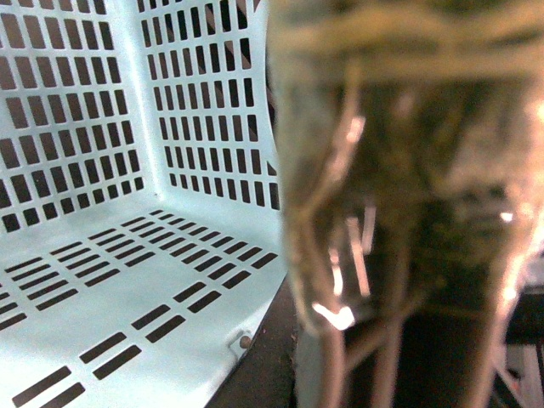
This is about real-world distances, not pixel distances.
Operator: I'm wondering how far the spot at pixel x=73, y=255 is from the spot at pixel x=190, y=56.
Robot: Roughly 20.2 centimetres.
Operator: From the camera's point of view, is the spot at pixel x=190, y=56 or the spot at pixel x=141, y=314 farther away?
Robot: The spot at pixel x=190, y=56.
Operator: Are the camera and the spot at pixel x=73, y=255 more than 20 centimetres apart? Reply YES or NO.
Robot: YES.
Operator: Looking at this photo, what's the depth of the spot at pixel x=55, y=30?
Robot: Roughly 27.4 centimetres.
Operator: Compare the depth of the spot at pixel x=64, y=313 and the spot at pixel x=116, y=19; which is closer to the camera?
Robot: The spot at pixel x=64, y=313.
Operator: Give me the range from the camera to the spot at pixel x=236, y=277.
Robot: Roughly 26.1 centimetres.
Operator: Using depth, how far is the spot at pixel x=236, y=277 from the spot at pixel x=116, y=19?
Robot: Roughly 25.6 centimetres.
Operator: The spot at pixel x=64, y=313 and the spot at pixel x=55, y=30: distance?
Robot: Roughly 22.4 centimetres.
